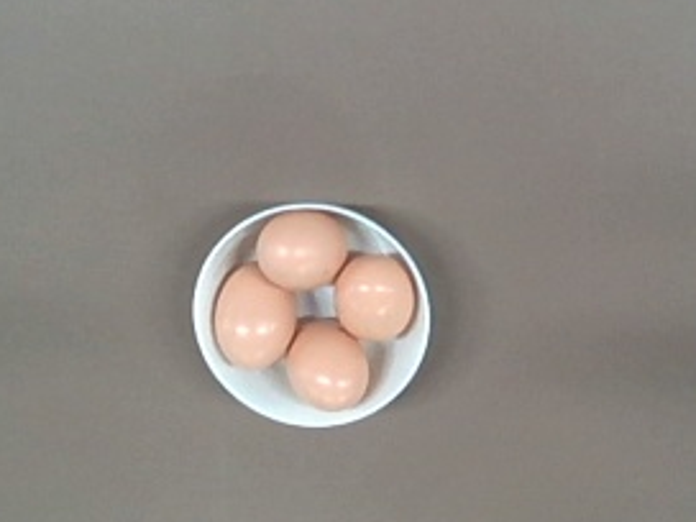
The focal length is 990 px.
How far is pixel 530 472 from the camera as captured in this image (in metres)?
0.57

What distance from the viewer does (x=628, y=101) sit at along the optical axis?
1.638 ft

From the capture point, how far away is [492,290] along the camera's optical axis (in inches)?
21.11

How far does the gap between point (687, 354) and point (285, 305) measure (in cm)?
22.2

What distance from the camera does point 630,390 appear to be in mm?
547

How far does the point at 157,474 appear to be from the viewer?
1.931ft

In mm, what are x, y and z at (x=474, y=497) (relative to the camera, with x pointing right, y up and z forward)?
(74, -137, 575)

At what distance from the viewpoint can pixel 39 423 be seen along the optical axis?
1.920ft

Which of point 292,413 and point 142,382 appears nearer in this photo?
point 292,413

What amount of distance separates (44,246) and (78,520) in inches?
6.70

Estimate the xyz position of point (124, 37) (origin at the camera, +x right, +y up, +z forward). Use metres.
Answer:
(-0.115, 0.116, 0.513)

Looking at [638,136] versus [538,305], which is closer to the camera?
[638,136]

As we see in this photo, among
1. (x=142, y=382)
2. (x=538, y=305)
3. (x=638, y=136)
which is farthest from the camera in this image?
(x=142, y=382)

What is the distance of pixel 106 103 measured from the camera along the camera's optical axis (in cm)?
52.5

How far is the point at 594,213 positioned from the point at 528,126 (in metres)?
0.06

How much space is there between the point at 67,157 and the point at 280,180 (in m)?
0.11

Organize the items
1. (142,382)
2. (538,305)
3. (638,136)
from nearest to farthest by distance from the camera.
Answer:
(638,136) → (538,305) → (142,382)

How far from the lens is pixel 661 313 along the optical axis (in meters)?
0.53

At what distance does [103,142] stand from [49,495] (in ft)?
0.71

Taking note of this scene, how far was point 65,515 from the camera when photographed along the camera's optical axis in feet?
1.98

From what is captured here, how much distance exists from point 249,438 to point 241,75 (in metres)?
0.21

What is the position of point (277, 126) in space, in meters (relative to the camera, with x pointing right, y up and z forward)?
(-0.036, 0.071, 0.520)
